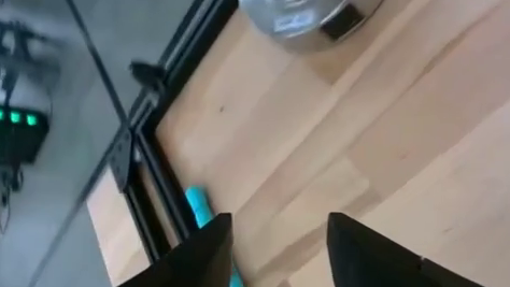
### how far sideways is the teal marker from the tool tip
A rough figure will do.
Left 59 millimetres

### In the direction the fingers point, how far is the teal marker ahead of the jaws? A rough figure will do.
266 millimetres

